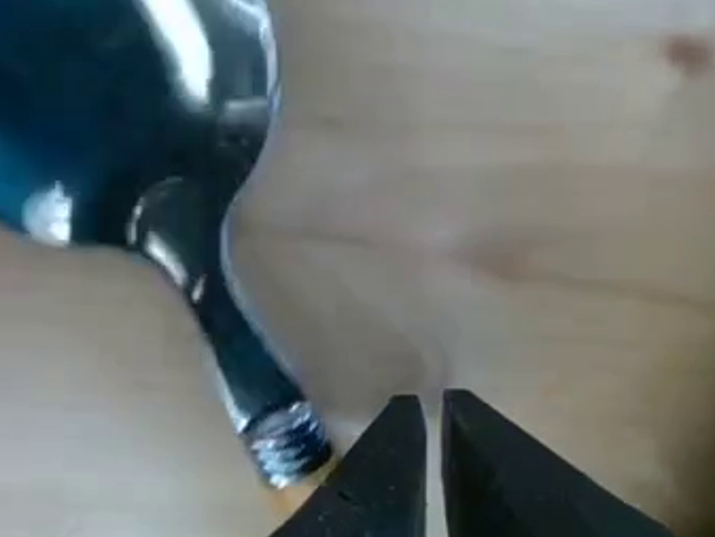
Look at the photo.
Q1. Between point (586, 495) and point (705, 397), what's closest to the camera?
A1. That's point (586, 495).

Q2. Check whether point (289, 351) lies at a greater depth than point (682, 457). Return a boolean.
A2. false

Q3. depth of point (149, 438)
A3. Its depth is about 101 millimeters.

